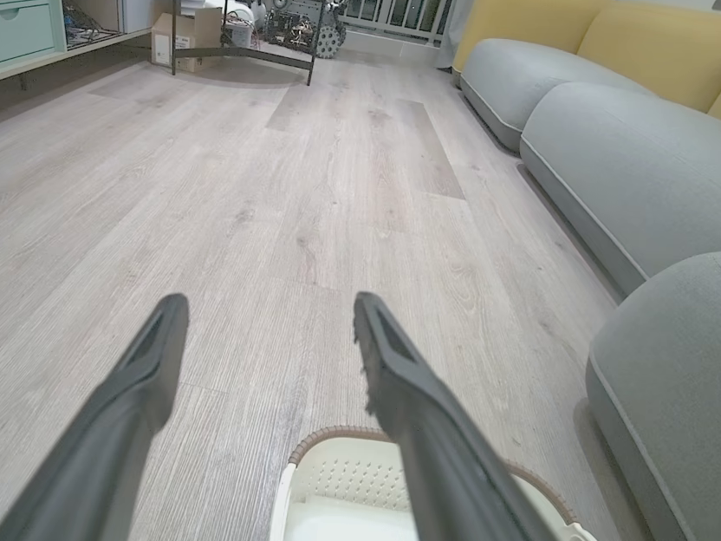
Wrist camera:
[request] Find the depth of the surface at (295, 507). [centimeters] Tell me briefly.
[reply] The depth of the surface at (295, 507) is 47 cm.
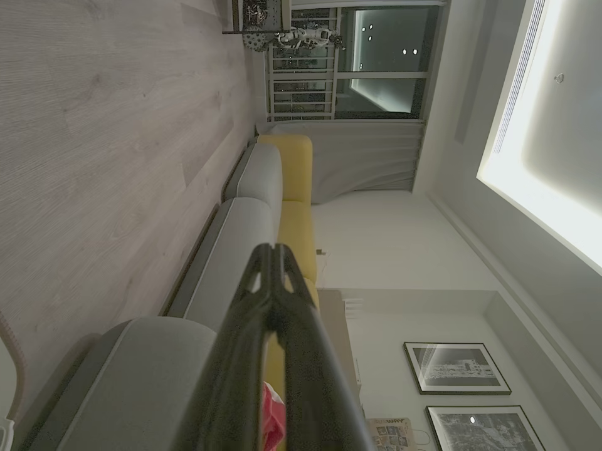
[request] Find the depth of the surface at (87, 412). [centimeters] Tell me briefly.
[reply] The depth of the surface at (87, 412) is 51 cm.
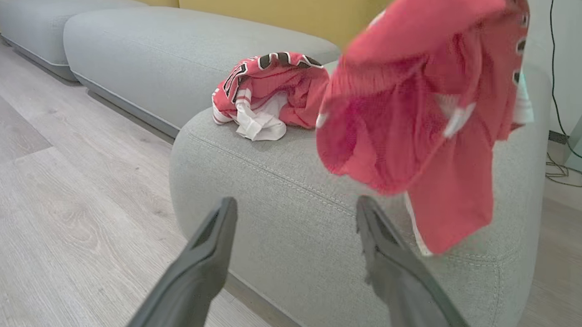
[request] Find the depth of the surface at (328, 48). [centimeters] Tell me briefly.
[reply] The depth of the surface at (328, 48) is 109 cm.
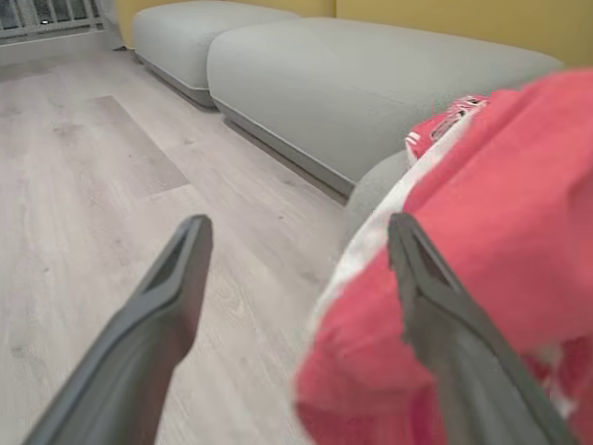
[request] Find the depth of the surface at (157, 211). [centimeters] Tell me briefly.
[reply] The depth of the surface at (157, 211) is 126 cm.
